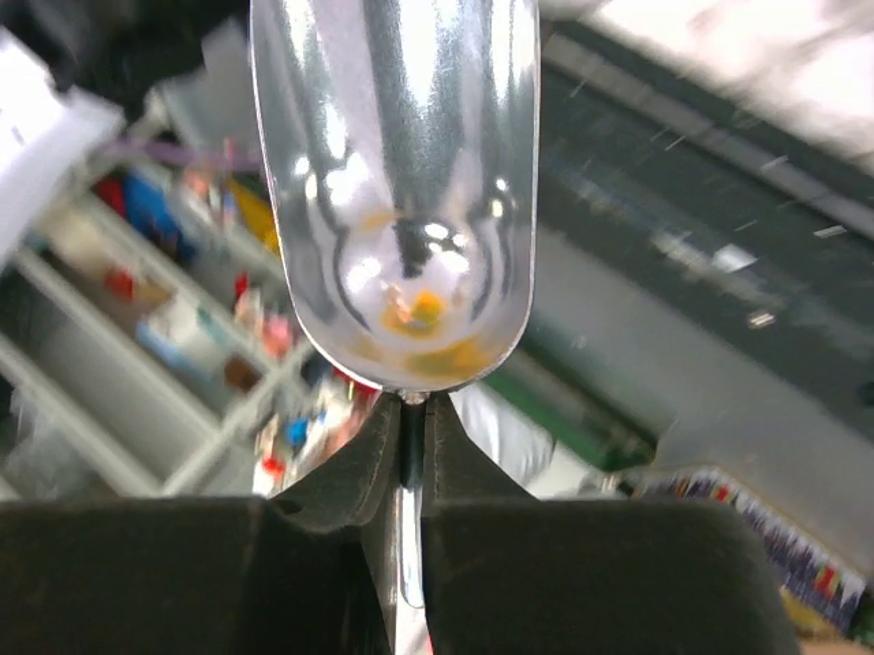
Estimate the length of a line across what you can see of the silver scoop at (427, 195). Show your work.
Physical size ≈ 6.1 cm
Endpoints: (271, 195), (534, 195)
Size in the image = 534 − 271 = 263 px
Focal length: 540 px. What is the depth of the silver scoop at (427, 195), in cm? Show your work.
Distance from the camera = focal length × physical size / size in the image = 540 × 6.1 / 263 = 12.5 cm
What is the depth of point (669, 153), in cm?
27.1
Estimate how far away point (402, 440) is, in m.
0.106
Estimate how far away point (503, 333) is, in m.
0.130
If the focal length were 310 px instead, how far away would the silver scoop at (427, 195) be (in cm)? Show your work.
Distance from the camera = focal length × physical size / size in the image = 310 × 6.1 / 263 = 7.2 cm
